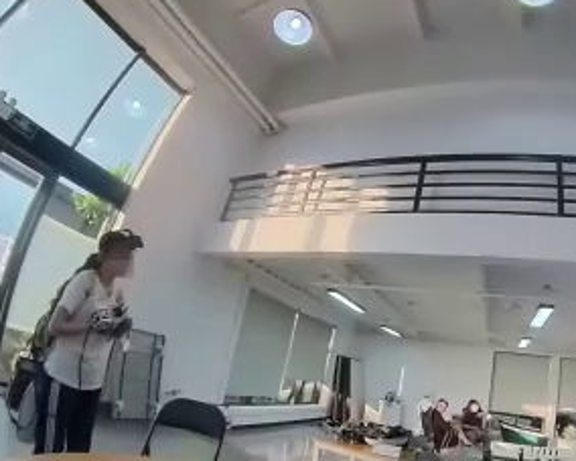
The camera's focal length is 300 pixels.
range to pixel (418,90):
376 cm.
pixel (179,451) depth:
283 cm.
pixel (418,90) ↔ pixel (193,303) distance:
418 cm.
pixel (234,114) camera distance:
517 cm.
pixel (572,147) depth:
238 cm.
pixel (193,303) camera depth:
452 cm.
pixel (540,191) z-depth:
236 cm.
